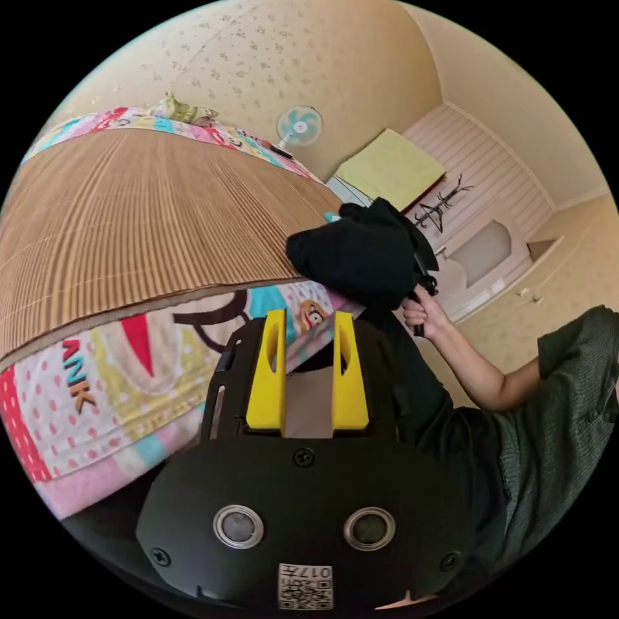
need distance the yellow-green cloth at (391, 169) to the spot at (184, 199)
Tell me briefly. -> My estimate is 271.6 centimetres.
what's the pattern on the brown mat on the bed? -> It has narrow parallel strips running across it, like bamboo slats.
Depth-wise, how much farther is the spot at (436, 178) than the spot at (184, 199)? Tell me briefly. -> By about 138.3 centimetres.
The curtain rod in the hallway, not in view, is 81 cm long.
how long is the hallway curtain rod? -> 81 cm
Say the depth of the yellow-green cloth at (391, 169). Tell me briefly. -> It's 189.7 centimetres away.
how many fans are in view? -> one fan
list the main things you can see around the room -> bed with a brown mat, colorful bedding, fan, black cloth, dark branching rack, a person
